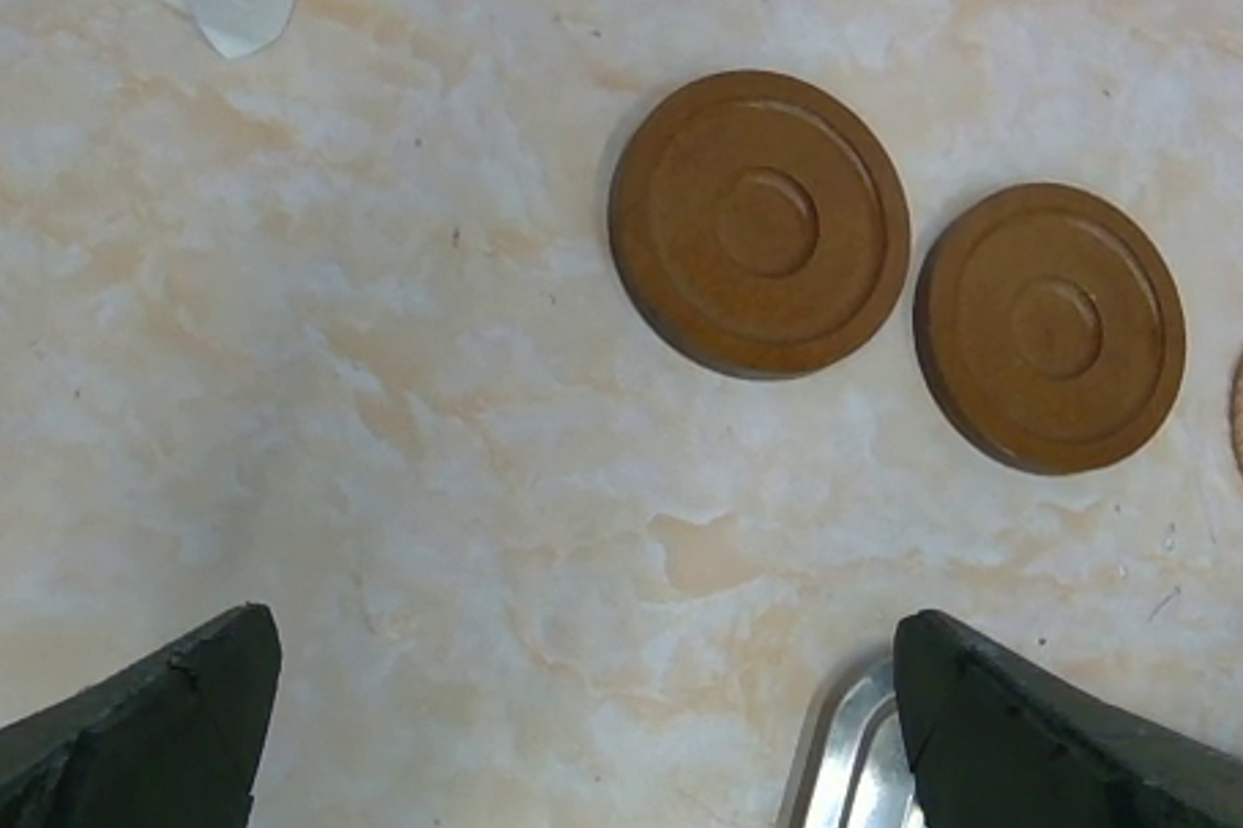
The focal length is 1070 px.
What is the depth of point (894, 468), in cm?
38.3
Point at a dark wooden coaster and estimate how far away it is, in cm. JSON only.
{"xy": [758, 200], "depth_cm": 37.4}
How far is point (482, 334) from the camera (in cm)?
35.5
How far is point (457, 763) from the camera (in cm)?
33.9
